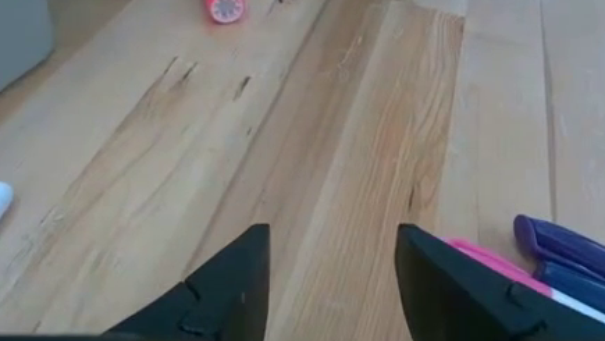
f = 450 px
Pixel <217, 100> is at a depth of 7.9 inches.
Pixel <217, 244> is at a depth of 6.2 inches.
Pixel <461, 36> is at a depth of 9.8 inches.
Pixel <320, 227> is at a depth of 6.5 inches.
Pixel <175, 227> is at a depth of 6.3 inches.
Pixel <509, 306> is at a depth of 2.6 inches.
